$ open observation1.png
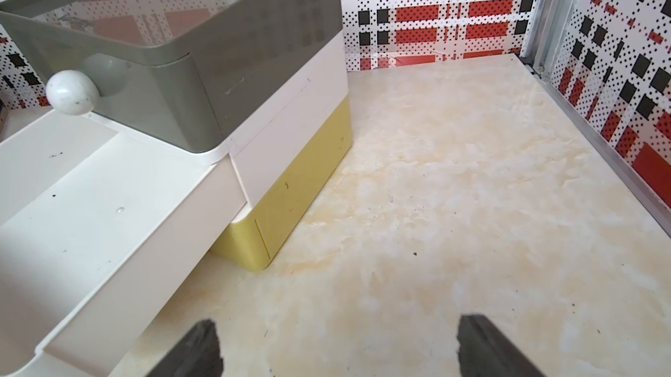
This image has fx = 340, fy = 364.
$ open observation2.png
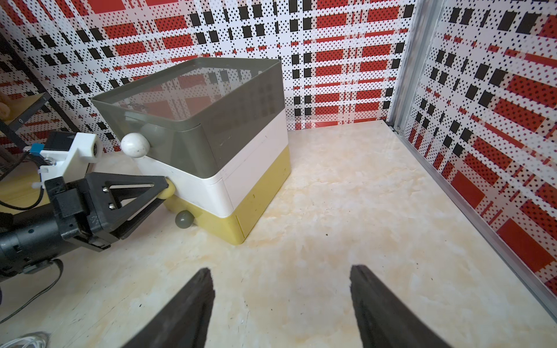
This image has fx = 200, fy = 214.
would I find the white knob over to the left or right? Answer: Left
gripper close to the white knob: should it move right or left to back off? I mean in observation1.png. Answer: Right
